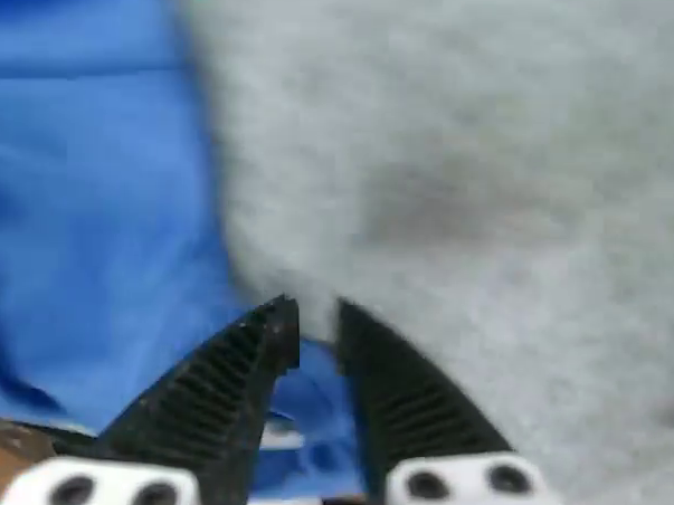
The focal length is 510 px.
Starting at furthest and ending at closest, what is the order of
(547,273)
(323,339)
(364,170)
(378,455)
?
(323,339) → (547,273) → (364,170) → (378,455)

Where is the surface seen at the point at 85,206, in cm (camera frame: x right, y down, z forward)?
(-7.0, -1.3, 14.1)

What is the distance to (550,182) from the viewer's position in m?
0.128

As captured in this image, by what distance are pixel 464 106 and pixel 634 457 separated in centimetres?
19.8

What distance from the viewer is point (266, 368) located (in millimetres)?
113

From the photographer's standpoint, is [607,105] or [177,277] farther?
[177,277]

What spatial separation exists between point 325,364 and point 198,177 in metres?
0.086

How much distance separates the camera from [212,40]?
0.107 meters

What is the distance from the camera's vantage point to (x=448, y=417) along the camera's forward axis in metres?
0.091

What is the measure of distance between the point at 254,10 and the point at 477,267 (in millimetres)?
93

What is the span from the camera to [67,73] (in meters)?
0.113

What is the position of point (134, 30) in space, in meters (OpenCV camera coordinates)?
(-0.042, -0.046, 0.105)

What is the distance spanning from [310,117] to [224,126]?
0.021m

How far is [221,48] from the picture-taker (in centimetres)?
10.8

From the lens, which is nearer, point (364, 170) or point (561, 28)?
point (561, 28)

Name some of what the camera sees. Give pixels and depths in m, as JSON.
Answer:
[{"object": "blue shirt", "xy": [89, 207], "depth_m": 0.141}]

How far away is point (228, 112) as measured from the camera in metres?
0.119

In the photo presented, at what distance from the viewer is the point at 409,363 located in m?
0.106
